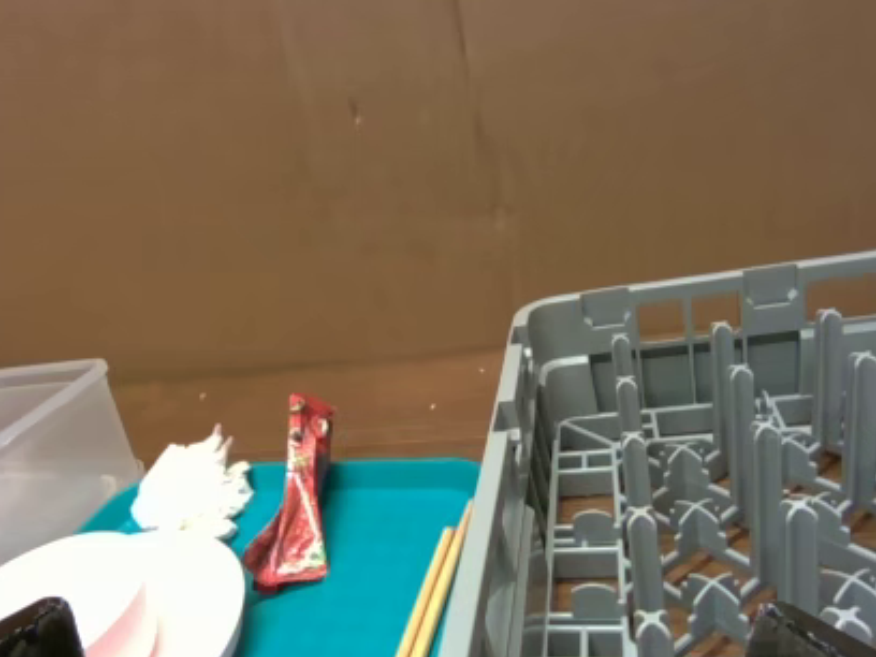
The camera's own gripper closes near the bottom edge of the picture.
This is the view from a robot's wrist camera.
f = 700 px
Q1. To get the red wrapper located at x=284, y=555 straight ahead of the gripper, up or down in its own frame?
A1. down

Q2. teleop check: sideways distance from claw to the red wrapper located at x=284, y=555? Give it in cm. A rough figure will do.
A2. 8 left

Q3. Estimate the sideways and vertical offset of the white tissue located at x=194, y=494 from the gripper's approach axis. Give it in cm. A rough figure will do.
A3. 15 left, 20 down

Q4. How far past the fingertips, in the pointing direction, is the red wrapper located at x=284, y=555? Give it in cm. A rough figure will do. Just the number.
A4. 26

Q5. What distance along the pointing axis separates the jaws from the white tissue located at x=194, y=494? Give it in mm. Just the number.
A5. 332

